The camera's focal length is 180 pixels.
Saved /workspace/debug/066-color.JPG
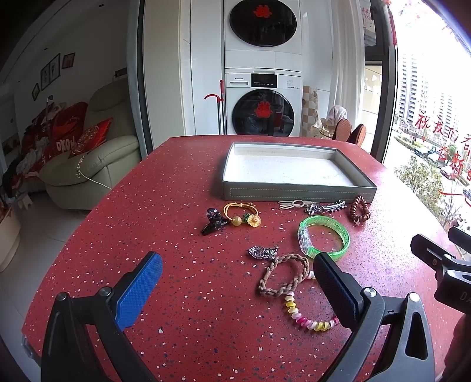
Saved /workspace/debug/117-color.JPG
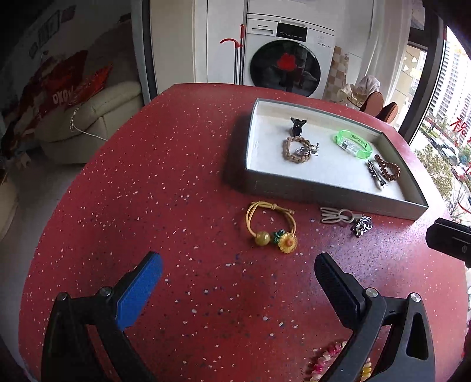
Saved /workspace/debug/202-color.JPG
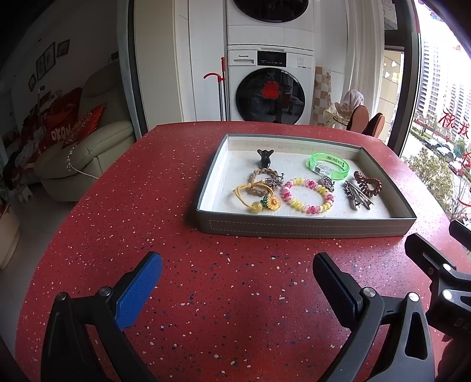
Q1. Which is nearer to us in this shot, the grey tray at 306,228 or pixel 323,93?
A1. The grey tray at 306,228

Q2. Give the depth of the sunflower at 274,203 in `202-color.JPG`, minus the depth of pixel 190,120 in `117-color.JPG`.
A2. -3.3 in

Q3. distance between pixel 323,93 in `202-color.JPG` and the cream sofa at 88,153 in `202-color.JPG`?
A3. Around 62.6 in

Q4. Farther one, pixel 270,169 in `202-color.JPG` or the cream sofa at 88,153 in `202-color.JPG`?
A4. The cream sofa at 88,153 in `202-color.JPG`

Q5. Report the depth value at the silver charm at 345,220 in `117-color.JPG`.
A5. Around 7.0 in

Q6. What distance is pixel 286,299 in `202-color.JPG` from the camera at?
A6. Around 5.6 in

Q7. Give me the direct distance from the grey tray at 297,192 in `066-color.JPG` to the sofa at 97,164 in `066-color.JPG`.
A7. Around 41.4 in

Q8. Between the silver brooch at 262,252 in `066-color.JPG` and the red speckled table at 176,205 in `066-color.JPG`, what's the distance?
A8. Around 6.6 in

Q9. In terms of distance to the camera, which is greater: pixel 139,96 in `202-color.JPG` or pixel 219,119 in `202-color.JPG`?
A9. Pixel 219,119 in `202-color.JPG`

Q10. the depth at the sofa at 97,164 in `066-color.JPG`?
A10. Around 31.3 in

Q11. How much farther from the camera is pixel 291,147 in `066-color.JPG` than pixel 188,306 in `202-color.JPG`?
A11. 12.3 in

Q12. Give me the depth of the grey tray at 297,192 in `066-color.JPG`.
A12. Around 11.4 in

